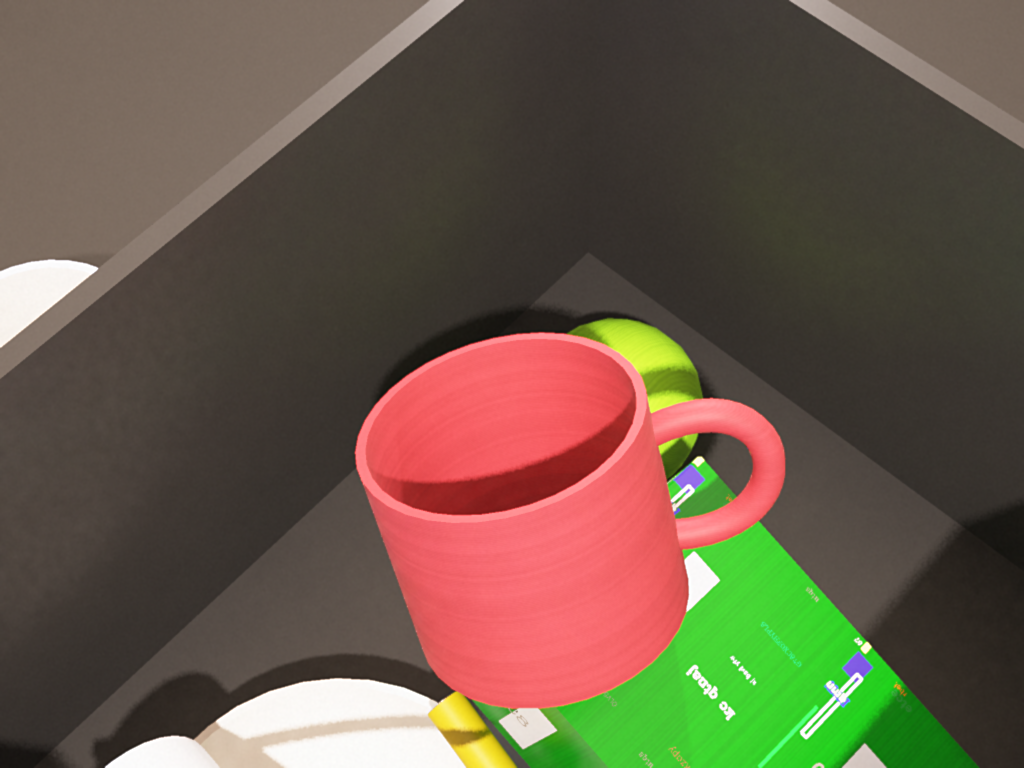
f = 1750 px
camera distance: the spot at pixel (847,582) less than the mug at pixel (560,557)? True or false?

False.

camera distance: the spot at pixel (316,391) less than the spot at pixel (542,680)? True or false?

False.

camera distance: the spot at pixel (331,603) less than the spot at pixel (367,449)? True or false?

False.

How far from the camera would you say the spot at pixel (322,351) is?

636 mm.

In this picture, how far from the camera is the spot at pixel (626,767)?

557 mm.

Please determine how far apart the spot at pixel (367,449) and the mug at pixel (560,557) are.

71 mm.

